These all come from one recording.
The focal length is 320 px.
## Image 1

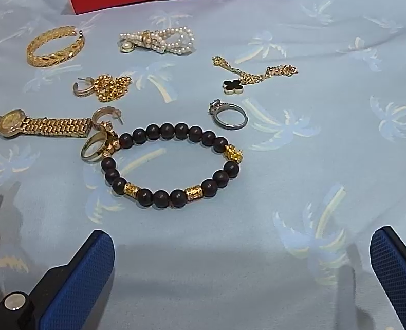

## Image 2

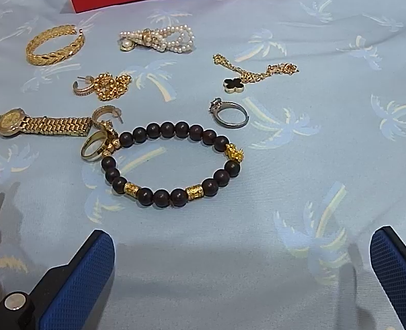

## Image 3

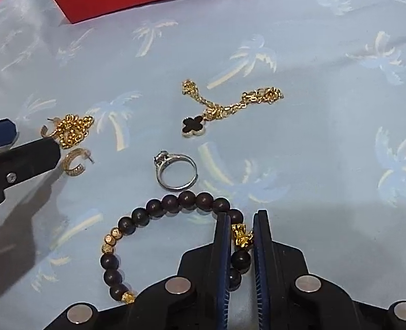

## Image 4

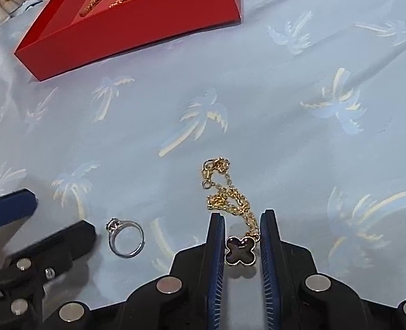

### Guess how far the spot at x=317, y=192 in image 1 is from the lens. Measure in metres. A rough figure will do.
About 0.15 metres.

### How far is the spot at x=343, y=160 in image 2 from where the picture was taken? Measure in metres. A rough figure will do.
It's roughly 0.16 metres from the lens.

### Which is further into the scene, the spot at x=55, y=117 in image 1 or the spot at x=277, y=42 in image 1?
My answer is the spot at x=277, y=42 in image 1.

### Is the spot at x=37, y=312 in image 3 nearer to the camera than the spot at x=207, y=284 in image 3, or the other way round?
It looks like the spot at x=207, y=284 in image 3 is nearer.

